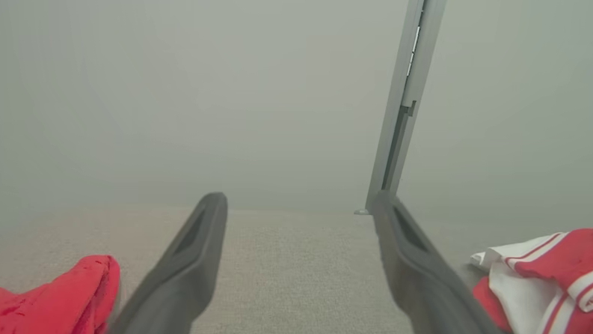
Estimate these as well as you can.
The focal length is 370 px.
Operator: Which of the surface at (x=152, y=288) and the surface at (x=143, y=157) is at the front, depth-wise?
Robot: the surface at (x=152, y=288)
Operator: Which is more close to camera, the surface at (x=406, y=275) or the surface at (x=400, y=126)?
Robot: the surface at (x=406, y=275)
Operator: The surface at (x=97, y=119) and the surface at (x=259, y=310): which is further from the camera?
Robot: the surface at (x=97, y=119)
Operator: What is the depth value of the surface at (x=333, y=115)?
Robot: 78.0 cm
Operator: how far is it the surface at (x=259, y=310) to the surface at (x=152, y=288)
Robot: 25.8 cm
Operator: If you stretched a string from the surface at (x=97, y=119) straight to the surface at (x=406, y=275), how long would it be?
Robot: 80.2 cm
